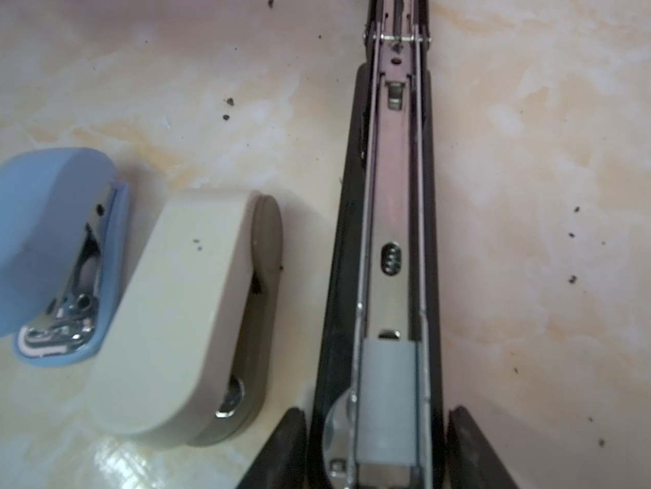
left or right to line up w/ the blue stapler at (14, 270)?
Left.
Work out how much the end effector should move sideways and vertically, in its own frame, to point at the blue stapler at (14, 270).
Shift 85 mm left and 42 mm up.
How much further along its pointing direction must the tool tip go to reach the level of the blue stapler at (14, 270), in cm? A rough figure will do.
1 centimetre.
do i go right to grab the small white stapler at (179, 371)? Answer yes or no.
No.
